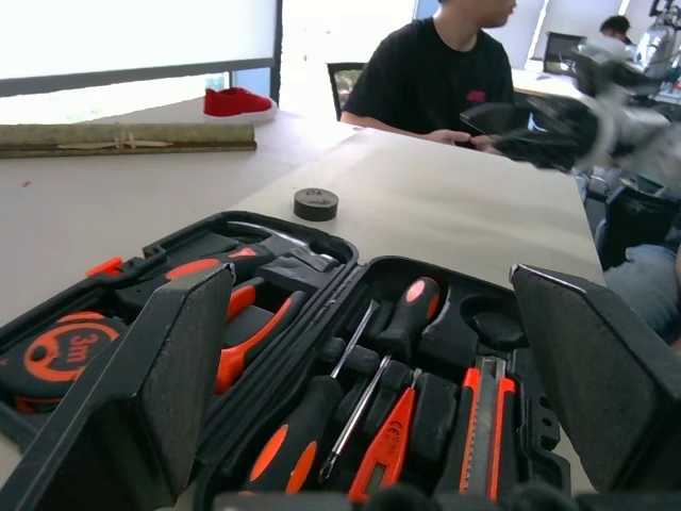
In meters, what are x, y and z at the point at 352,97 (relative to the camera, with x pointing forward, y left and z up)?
(1.086, -0.034, 0.414)

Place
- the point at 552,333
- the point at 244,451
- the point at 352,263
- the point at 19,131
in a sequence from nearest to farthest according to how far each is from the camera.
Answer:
the point at 552,333 < the point at 244,451 < the point at 352,263 < the point at 19,131

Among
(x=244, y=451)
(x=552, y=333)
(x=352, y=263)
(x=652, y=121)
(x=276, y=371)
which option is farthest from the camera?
(x=652, y=121)

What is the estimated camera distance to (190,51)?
3.759 ft

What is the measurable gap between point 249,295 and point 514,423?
17.7 cm

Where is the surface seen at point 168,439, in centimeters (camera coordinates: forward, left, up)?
(6.6, 2.7, -2.9)

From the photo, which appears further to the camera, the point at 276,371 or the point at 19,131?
the point at 19,131

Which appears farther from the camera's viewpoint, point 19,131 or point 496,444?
point 19,131

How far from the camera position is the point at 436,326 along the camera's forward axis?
0.273 metres

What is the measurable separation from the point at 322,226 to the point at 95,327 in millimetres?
254

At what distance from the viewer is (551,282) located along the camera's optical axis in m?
0.086

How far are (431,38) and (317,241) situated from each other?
0.855 metres

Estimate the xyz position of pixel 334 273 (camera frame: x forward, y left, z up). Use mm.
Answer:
(319, 4, -12)

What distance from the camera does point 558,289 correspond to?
0.083 m

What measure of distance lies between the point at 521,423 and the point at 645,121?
12.56 inches

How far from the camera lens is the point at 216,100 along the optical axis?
0.728 meters

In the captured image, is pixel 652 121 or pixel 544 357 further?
pixel 652 121

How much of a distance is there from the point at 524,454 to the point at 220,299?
0.588 ft

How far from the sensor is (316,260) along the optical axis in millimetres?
332

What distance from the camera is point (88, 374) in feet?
0.203

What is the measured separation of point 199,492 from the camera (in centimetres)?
16.3

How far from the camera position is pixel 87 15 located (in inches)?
33.84

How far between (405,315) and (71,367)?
0.627 feet
